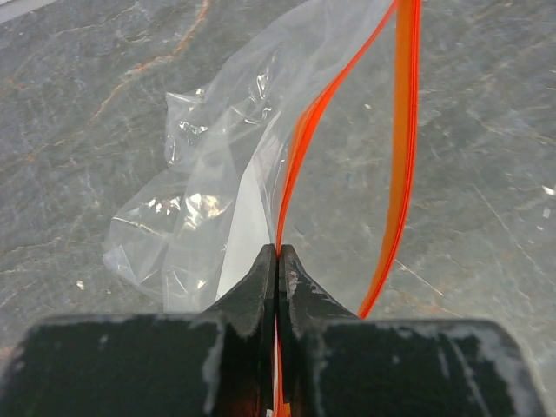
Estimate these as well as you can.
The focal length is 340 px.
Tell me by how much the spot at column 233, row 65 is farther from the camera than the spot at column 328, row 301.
~25 centimetres
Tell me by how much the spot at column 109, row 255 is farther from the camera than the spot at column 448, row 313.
~7 centimetres
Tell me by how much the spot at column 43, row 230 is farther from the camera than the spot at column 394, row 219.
~7 centimetres
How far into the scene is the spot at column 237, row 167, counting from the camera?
~32 centimetres
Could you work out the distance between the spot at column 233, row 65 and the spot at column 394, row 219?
~21 centimetres
